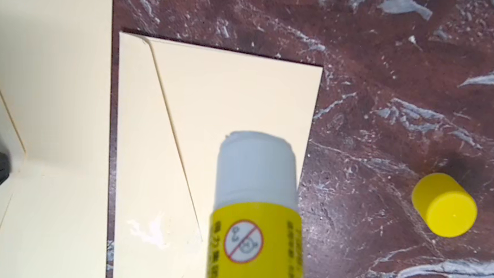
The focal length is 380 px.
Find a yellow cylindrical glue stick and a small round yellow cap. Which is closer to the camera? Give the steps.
Yellow cylindrical glue stick: at (253, 259), depth ~ 8.7 cm
Small round yellow cap: at (445, 206), depth ~ 19.8 cm
Comparison: 8.7 < 19.8
Closer to the camera: yellow cylindrical glue stick
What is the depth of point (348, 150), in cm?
21.7
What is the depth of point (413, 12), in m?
0.191
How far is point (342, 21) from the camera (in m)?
0.196
